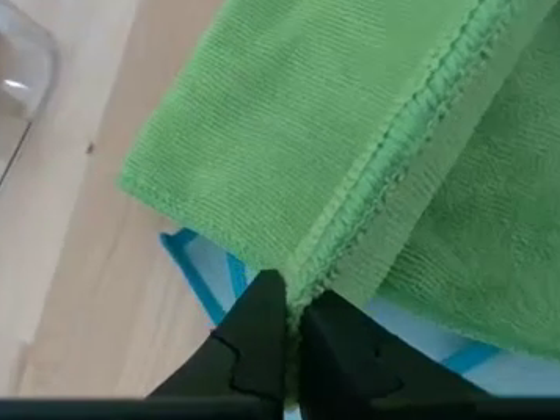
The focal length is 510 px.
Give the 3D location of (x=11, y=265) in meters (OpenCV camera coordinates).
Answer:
(-0.126, 0.026, 0.228)

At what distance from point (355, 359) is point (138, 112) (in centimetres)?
17.9

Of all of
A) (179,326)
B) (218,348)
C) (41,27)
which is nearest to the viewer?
(218,348)

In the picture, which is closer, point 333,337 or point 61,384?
point 333,337

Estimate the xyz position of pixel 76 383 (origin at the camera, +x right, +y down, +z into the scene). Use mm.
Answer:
(-88, 74, 210)

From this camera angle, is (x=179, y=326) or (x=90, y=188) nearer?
(x=179, y=326)

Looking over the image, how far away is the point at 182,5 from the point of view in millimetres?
220

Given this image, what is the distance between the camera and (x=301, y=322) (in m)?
0.087

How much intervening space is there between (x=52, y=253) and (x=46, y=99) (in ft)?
0.245

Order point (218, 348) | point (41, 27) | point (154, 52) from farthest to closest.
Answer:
point (41, 27), point (154, 52), point (218, 348)

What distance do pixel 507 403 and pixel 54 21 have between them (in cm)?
26.3

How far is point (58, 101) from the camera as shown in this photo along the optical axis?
0.233 meters

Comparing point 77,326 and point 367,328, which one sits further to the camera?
point 77,326

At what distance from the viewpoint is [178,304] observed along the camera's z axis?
0.661ft

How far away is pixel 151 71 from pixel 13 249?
10.6 cm

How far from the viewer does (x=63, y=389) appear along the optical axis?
0.212 meters

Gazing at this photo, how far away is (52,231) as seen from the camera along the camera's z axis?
0.735ft

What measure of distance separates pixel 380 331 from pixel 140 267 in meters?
0.151

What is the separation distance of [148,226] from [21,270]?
7.0 cm

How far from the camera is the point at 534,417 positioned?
36 mm

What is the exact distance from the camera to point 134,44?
22.5 cm

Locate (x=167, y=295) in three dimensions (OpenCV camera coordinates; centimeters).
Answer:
(-4.6, 3.5, 20.3)

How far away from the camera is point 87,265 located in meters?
0.216
